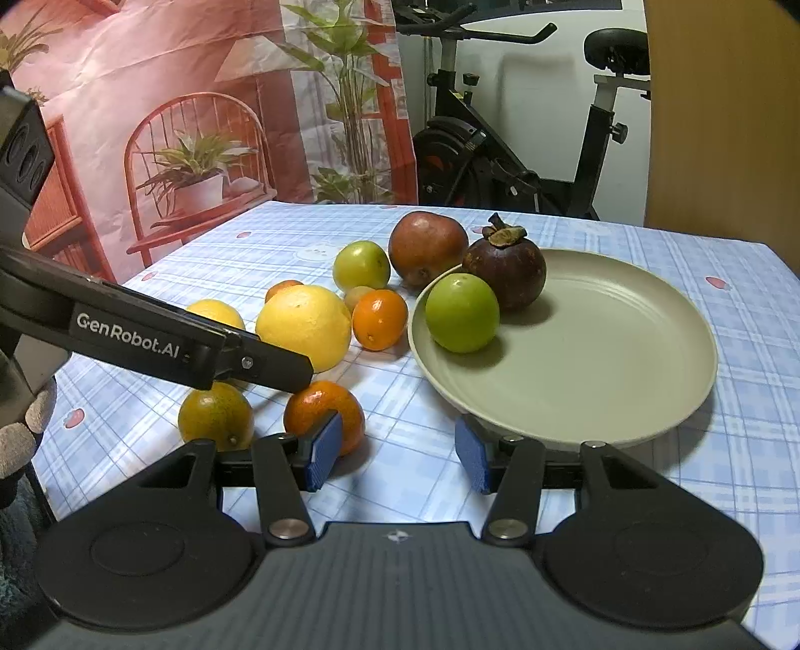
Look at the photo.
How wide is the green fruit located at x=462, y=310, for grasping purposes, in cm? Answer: Best guess: 4.5 centimeters.
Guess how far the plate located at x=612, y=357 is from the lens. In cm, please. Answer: Looks like 21.3 centimeters.
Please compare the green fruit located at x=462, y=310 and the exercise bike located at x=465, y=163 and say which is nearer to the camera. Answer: Closer: the green fruit
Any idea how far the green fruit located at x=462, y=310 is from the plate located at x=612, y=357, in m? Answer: roughly 0.104 meters
